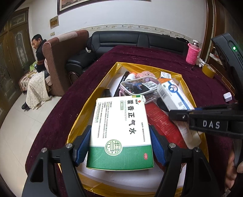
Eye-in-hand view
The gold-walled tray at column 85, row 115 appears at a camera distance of 15.6 cm.
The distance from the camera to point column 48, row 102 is 124.9 cm.
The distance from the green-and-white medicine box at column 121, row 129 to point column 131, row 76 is 18.6 cm.
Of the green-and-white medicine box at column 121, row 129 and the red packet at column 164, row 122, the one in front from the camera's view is the green-and-white medicine box.
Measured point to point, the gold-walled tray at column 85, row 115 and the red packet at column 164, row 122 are 14.2 cm apart.
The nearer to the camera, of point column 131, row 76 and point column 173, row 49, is point column 131, row 76.
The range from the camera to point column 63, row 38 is 84.6 cm.
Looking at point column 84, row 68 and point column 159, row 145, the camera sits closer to point column 159, row 145.
